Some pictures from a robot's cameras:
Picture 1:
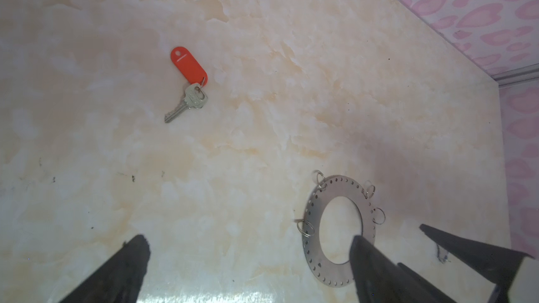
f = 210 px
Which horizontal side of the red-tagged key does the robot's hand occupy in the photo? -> right
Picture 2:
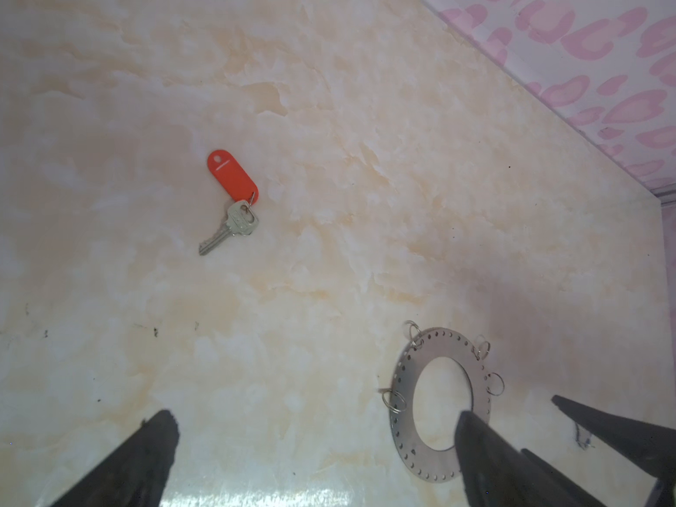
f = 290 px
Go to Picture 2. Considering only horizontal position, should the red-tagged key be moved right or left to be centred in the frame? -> right
